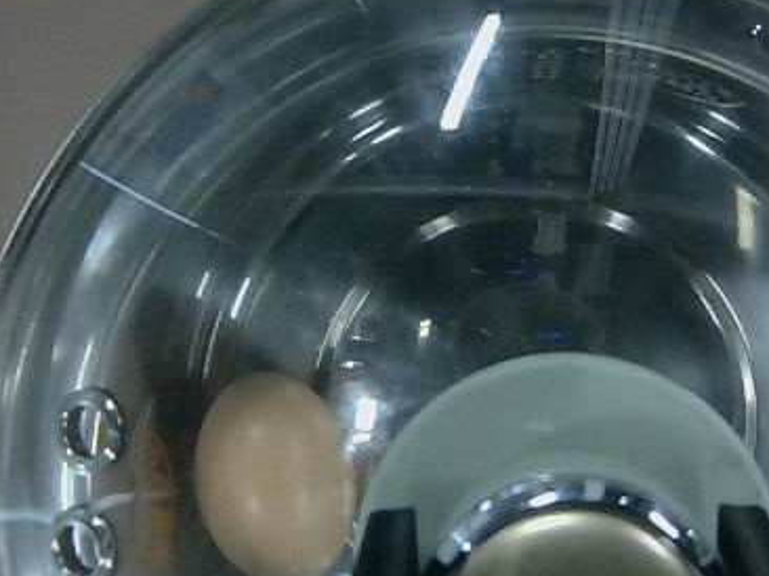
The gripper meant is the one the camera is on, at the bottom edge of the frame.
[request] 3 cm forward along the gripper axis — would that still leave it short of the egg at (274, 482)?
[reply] Yes
